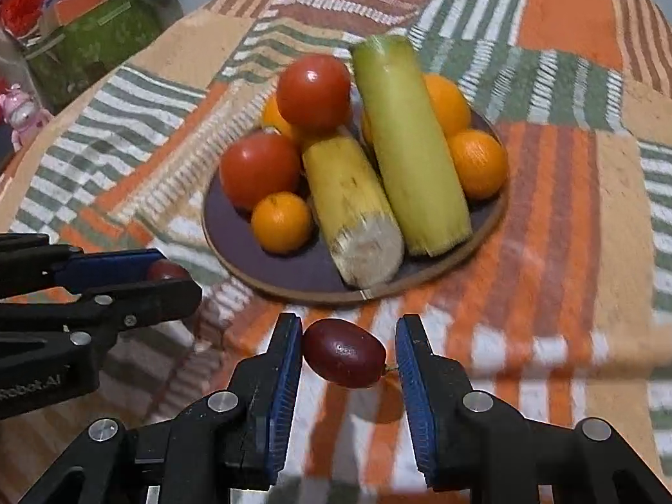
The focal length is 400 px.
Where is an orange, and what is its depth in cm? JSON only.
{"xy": [479, 157], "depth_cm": 19.1}
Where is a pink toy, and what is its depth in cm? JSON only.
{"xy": [22, 111], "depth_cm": 67.8}
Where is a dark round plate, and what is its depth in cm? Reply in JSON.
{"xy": [304, 276], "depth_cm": 20.0}
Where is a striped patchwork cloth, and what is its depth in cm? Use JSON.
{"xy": [626, 293], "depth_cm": 16.0}
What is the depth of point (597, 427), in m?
0.062
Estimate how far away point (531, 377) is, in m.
0.144
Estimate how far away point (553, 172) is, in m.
0.223
